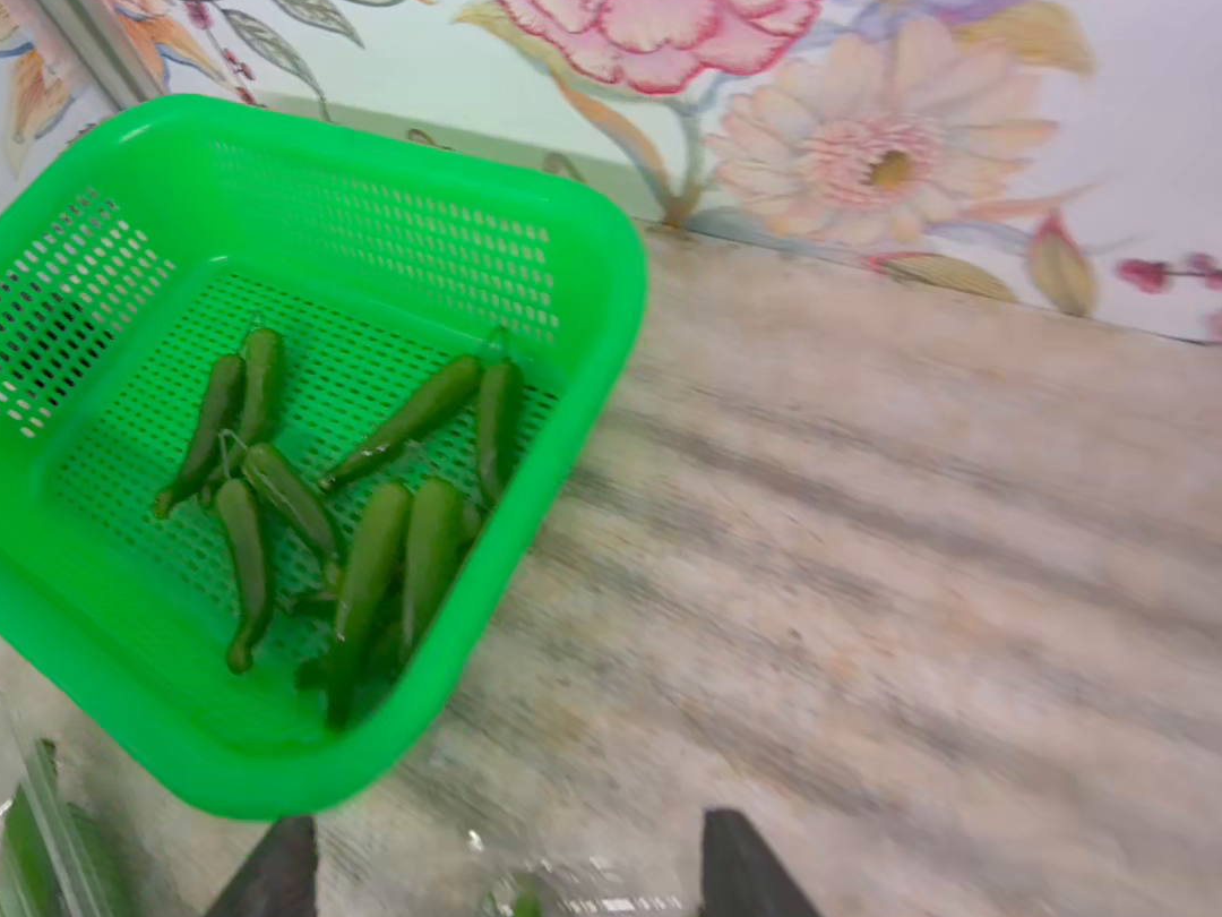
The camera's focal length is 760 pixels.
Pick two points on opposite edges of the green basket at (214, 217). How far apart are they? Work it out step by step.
True size ≈ 26.9 cm
Edge pixels: (35, 665), (488, 163)
Apparent size = √((488 - 35)² + (665 - 163)²) = 676 px
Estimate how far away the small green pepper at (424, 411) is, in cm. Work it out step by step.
True size ≈ 8.9 cm
Edge pixels: (348, 481), (479, 362)
Apparent size = √((479 - 348)² + (481 - 362)²) = 177 px
Depth = focal length · true size / apparent size = 760 · 8.9 / 177 = 38.2 cm
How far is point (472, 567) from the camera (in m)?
0.260
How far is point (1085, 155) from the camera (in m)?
0.296
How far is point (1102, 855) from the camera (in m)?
0.257
